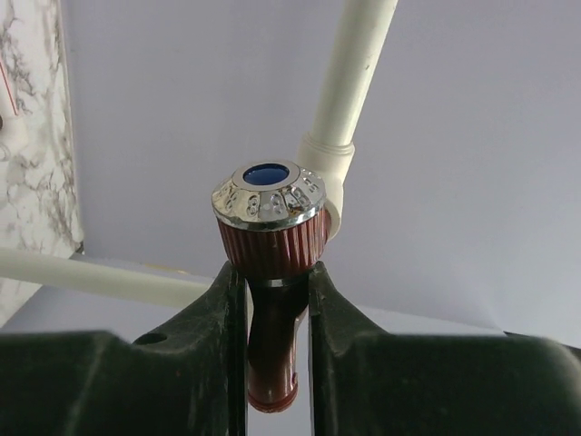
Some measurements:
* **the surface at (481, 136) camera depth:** 58 cm.
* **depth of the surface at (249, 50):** 54 cm.
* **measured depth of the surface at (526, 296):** 74 cm.
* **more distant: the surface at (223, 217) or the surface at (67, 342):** The surface at (223, 217).
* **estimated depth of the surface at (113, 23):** 52 cm.
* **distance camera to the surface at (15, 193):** 49 cm.
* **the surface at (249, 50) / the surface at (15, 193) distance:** 39 cm.
